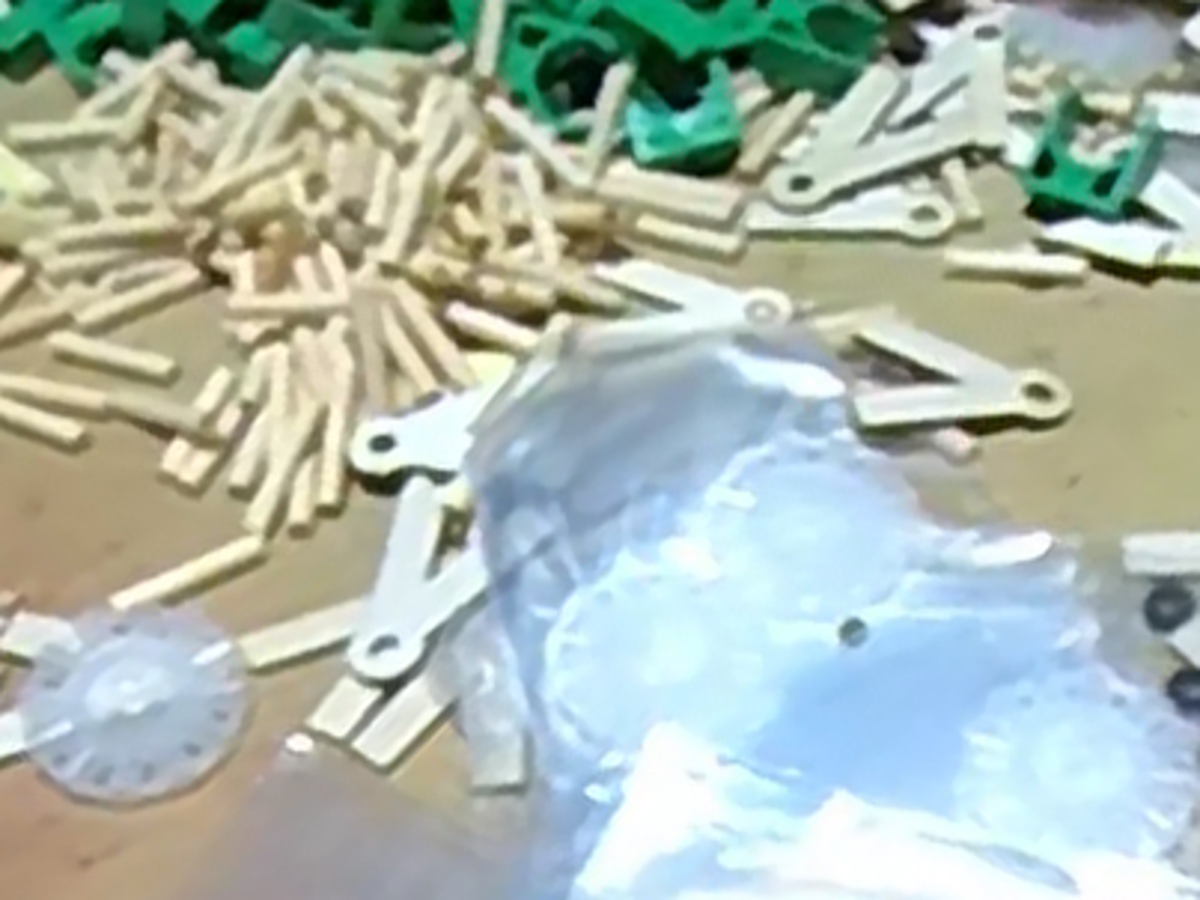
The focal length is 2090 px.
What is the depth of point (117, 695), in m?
0.380
